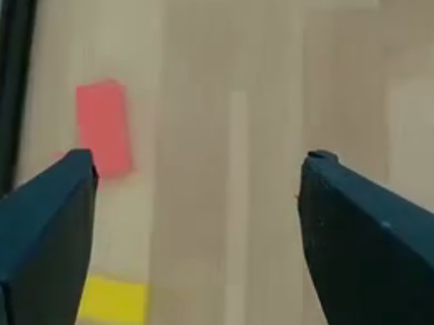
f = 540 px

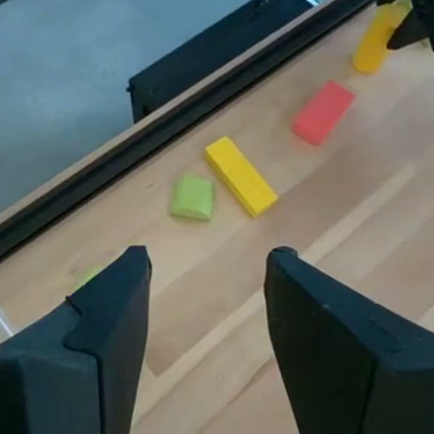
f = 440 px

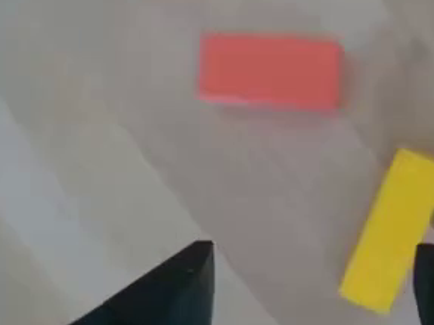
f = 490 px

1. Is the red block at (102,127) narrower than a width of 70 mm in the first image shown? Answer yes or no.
Yes.
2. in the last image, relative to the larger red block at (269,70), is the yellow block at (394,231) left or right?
right
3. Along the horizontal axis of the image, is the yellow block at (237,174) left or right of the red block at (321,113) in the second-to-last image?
left
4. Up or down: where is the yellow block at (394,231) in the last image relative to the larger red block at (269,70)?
down
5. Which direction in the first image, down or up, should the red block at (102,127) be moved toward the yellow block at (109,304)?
down
